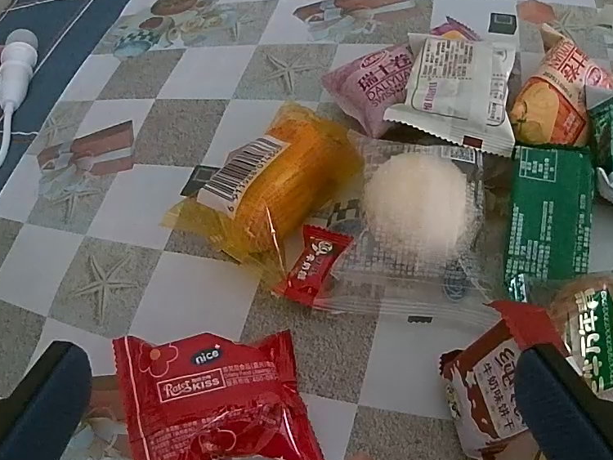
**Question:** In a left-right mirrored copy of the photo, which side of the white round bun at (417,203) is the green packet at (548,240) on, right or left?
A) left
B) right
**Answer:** A

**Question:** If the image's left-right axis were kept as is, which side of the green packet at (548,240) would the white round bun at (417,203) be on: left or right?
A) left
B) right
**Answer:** A

